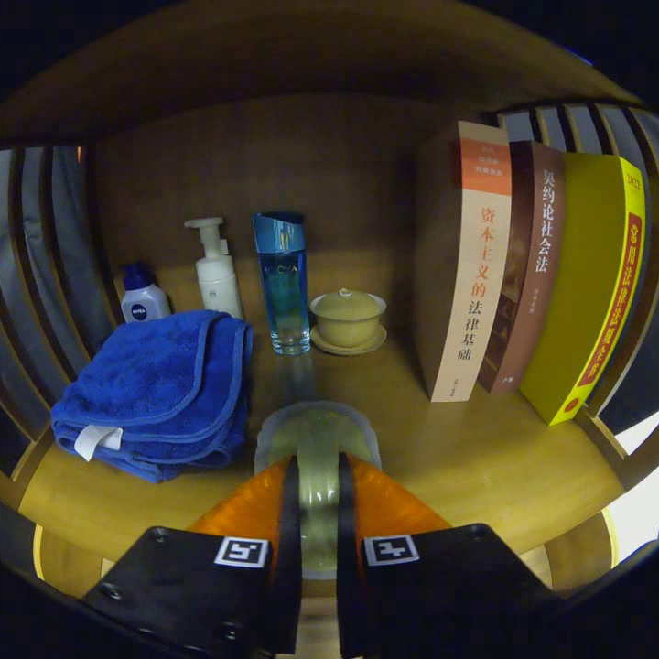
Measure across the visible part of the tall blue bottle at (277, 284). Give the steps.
Real size ≈ 4.9 cm
Edges: (262, 286), (306, 282)
Size in pixels = √((306 - 262)² + (286 - 282)²) = 44 px
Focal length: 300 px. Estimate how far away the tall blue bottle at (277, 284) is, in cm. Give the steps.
Distance = focal length × real size / size in pixels = 300 × 4.9 / 44 = 33.4 cm
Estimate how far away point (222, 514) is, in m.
0.083
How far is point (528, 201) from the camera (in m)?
0.167
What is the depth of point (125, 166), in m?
0.264
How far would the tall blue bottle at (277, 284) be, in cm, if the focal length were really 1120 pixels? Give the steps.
Distance = focal length × real size / size in pixels = 1120 × 4.9 / 44 = 124.7 cm
